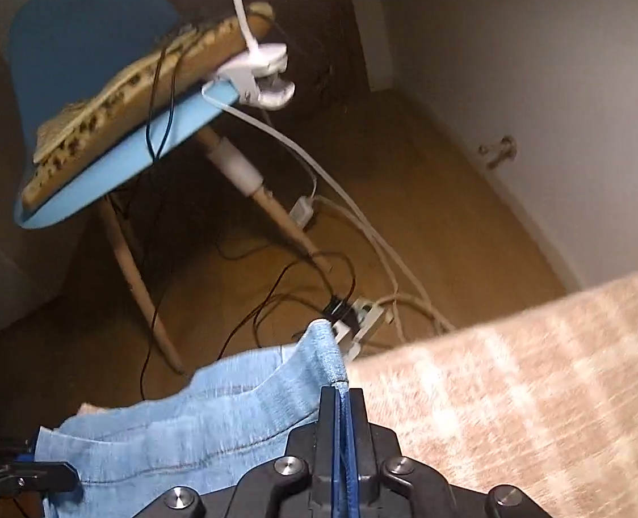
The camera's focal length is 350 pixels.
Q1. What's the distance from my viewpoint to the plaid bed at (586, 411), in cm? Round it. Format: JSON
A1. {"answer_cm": 12}

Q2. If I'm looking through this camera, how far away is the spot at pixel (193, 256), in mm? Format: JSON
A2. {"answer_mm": 755}

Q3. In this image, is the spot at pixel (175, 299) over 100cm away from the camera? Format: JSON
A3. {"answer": false}

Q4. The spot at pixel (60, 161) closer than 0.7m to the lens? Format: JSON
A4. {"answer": true}

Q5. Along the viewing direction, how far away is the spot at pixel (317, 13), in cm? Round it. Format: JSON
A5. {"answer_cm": 100}

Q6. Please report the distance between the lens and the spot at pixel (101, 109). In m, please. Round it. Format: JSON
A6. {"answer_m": 0.30}

